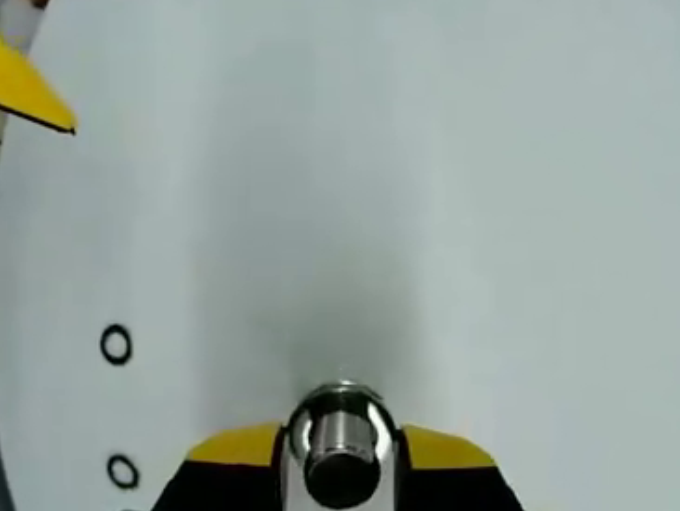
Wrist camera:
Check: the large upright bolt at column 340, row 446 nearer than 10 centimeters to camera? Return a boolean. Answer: true
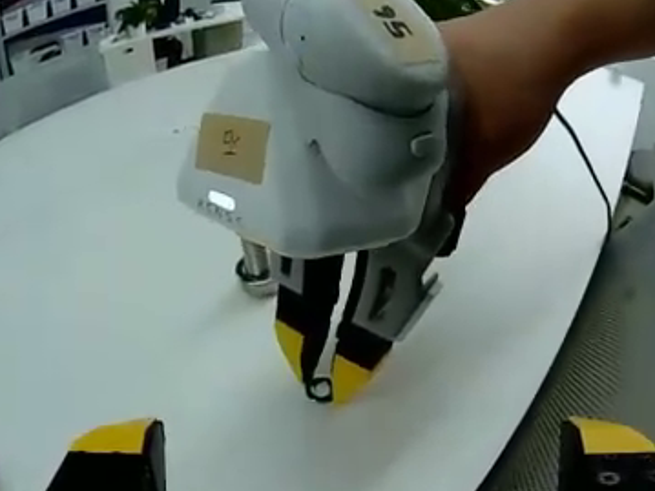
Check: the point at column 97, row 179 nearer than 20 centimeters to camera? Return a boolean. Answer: false
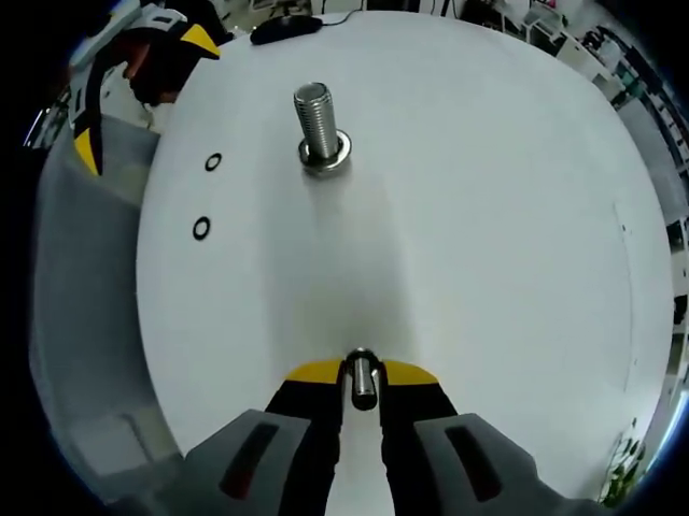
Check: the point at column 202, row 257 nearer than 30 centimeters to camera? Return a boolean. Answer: true
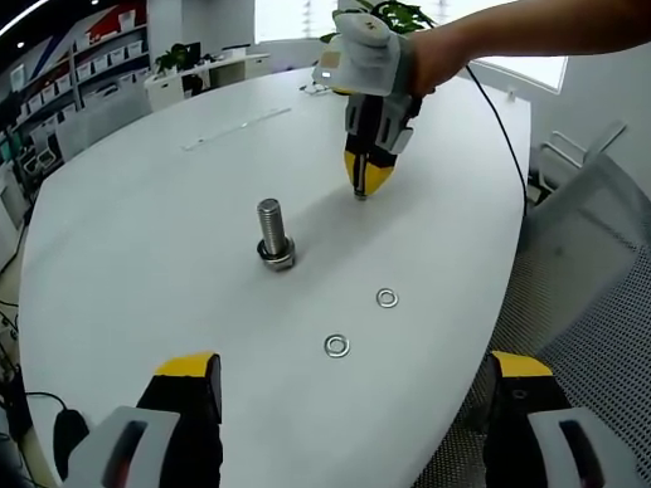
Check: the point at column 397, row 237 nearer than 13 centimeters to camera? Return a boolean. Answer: false
